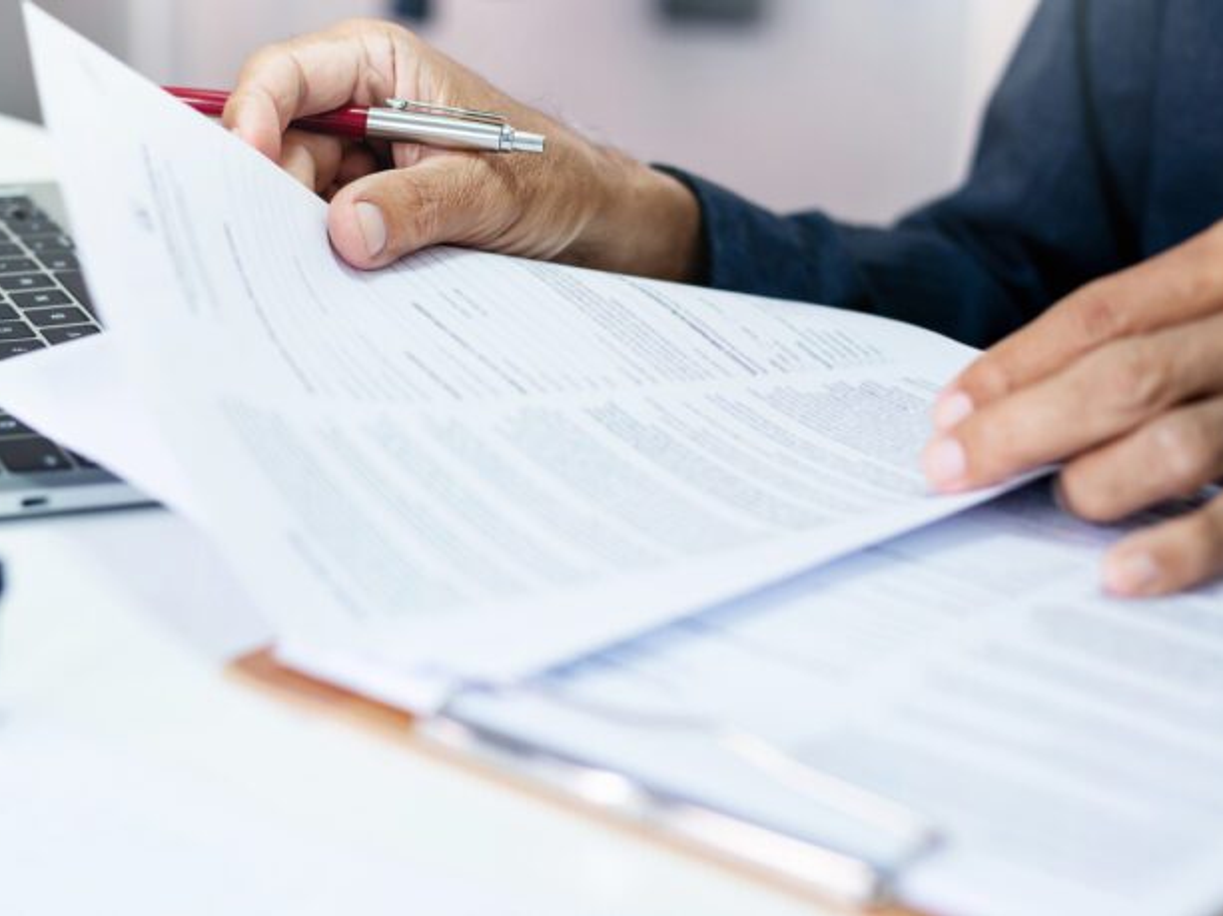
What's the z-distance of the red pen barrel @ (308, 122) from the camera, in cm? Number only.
91.9
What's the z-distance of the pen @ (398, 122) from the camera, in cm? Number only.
90.6
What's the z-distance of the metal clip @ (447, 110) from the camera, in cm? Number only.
90.7
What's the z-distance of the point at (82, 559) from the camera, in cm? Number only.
73.7
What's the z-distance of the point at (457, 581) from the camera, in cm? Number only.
67.4
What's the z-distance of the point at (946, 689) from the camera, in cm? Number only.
66.5
